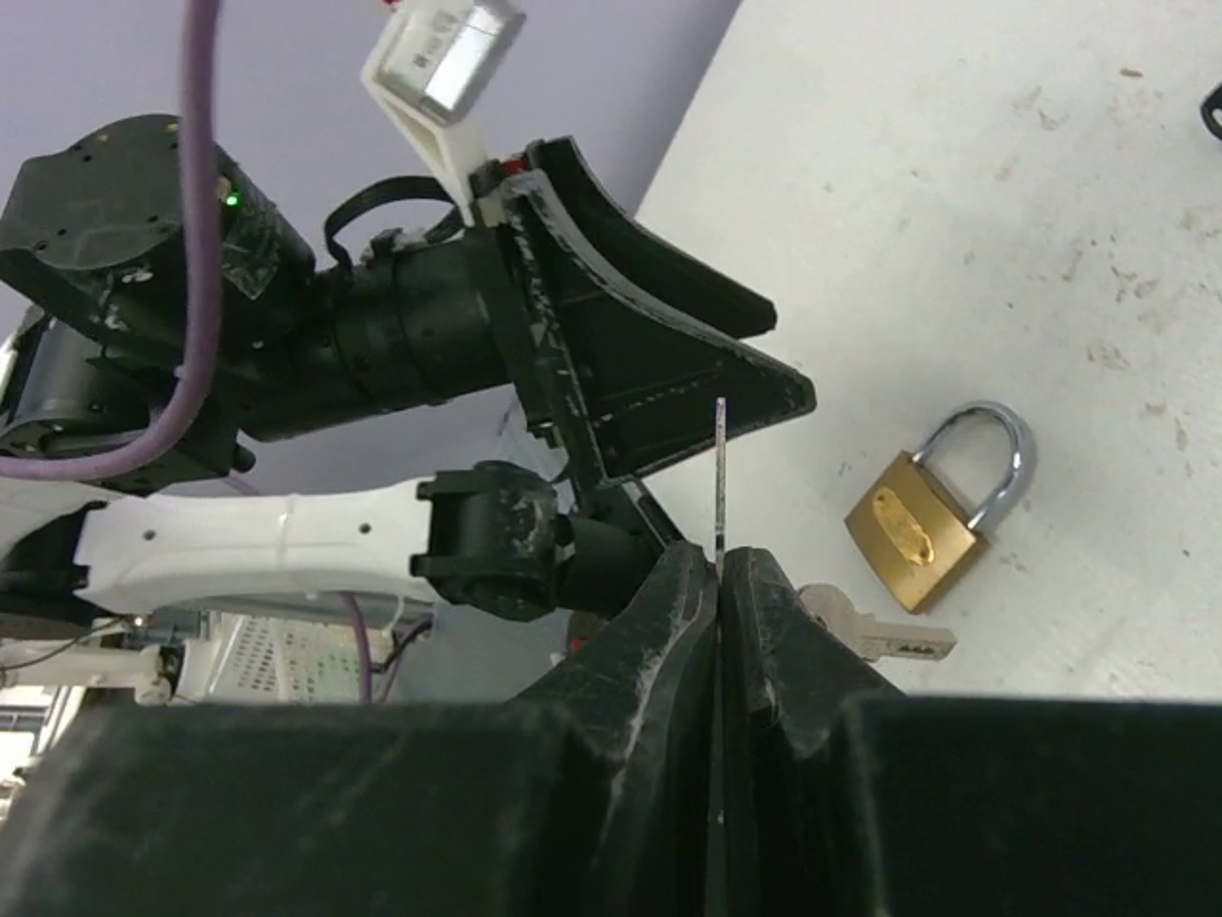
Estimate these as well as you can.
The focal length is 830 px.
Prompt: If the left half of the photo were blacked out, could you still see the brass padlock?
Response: yes

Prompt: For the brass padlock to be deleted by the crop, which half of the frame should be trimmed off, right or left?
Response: right

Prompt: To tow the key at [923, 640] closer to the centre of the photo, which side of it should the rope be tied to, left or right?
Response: left

